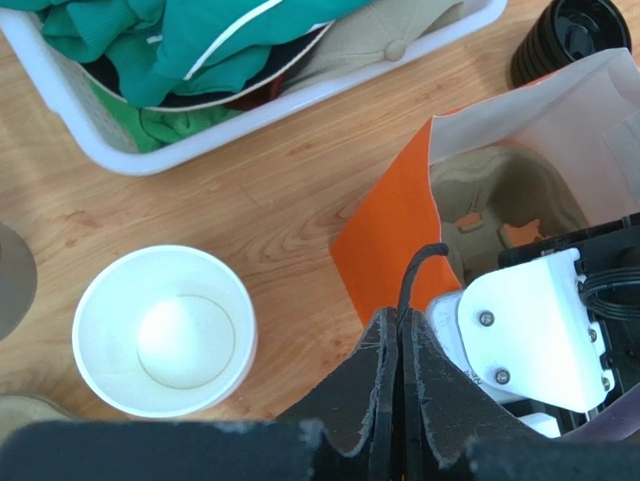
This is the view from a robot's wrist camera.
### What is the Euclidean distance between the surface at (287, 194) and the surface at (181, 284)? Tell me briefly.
Around 15.3 cm, point to point.

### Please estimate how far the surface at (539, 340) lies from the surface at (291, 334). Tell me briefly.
About 30.4 cm, straight-line.

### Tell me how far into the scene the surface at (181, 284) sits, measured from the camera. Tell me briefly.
Looks like 36.2 cm.

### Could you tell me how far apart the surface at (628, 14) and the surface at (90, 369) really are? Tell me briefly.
It's about 63.7 cm.

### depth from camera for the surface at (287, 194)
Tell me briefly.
Maybe 48.6 cm.

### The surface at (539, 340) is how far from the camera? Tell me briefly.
Its depth is about 17.3 cm.

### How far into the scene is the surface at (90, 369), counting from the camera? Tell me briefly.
Depth: 29.2 cm.

